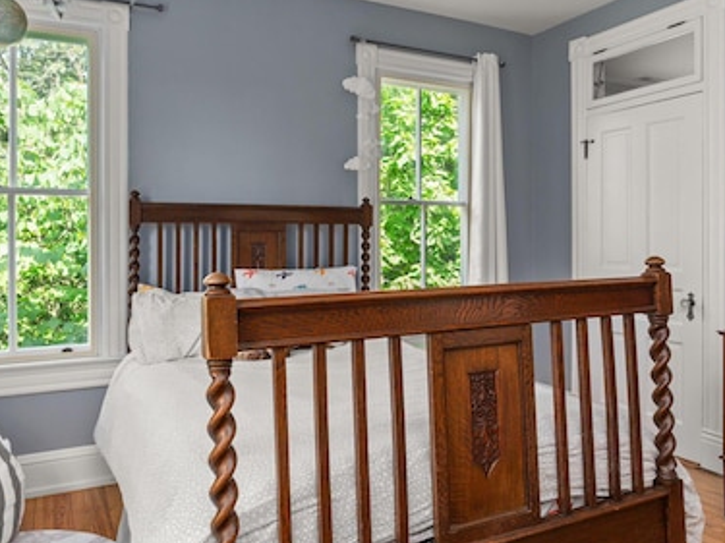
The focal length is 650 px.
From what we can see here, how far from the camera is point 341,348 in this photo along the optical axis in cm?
325

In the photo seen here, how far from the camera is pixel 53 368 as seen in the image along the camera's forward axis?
125 inches

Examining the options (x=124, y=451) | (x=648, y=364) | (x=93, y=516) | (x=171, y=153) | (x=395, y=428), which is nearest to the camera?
(x=395, y=428)

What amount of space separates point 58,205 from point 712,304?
3.46m

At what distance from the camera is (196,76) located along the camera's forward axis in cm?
346

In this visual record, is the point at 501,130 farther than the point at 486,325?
Yes

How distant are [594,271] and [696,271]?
737 mm

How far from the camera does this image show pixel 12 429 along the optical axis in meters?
3.10

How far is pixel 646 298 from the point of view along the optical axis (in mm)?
1962

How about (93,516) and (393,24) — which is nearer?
(93,516)

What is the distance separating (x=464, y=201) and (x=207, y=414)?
2.76 metres

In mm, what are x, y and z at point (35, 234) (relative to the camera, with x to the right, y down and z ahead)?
(-1640, -187, 3191)

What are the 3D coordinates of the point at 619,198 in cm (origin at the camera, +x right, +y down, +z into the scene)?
(161, -47, 408)

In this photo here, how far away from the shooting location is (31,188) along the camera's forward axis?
10.3 feet

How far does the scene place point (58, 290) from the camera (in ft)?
10.7

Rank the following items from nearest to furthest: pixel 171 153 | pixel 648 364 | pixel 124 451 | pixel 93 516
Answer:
pixel 124 451 → pixel 93 516 → pixel 171 153 → pixel 648 364

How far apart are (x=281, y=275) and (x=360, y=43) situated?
156 cm

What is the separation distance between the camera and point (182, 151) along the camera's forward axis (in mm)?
3446

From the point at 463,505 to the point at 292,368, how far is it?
1237 mm

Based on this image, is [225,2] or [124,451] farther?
[225,2]

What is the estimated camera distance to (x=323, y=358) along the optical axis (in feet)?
4.77

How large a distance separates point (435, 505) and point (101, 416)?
2001 millimetres

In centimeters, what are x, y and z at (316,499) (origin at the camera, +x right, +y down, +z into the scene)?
(-11, 53, 152)
